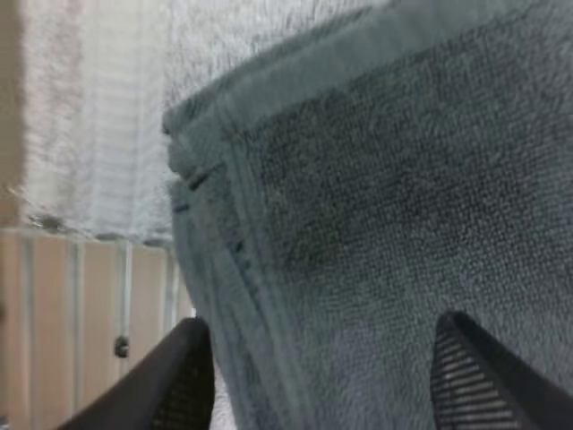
> I want to know how far the spot at pixel (127, 336) is from the spot at pixel (421, 81). (Unit: centimeters)
14.1
> What's the distance to the spot at pixel (72, 390) from the camera position? (Unit: centimeters)
21.4
> So how far away from us is the spot at pixel (15, 329) in this picture? (Unit: centimeters)
21.2
